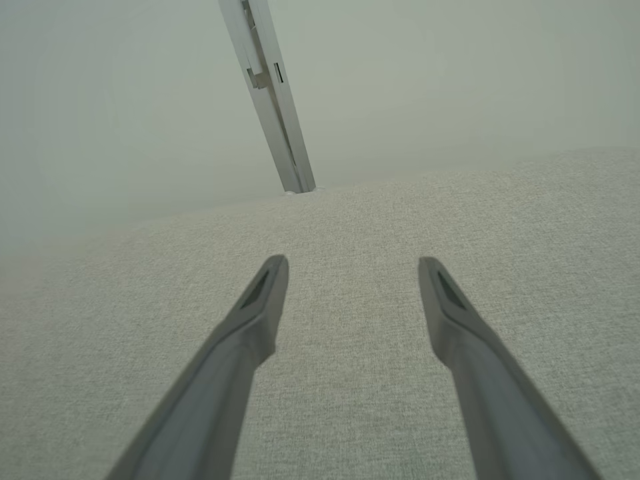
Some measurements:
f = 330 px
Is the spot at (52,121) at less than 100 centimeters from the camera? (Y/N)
Y
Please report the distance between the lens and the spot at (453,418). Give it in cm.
17.0 centimeters or so.
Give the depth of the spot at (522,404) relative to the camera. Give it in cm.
It's 5.9 centimeters away.
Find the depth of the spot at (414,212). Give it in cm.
The depth is 33.3 centimeters.
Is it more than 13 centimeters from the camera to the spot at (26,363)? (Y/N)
Y
